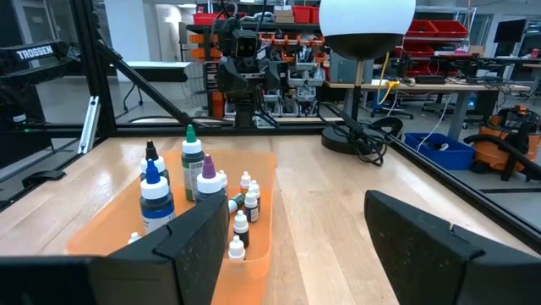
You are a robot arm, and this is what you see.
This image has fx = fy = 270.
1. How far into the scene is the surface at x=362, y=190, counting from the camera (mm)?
Maybe 474 mm.
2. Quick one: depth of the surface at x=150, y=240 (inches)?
Around 2.6 in.
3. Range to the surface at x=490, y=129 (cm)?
The camera is 231.8 cm from the surface at x=490, y=129.
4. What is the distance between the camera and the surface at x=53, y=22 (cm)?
It's 340.8 cm away.
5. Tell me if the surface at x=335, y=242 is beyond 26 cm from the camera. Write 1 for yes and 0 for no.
1
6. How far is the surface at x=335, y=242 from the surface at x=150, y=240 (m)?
Best guess: 0.313 m.
